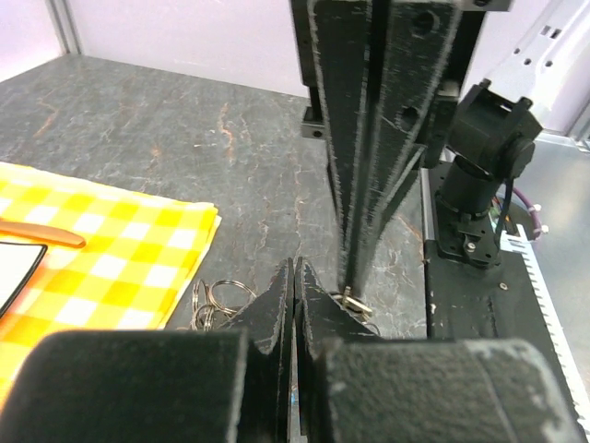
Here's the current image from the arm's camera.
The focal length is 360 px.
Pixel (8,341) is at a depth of 27.7 centimetres.
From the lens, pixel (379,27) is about 12.7 centimetres away.
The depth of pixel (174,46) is 70.6 centimetres.
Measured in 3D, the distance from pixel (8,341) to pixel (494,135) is 46.5 centimetres.
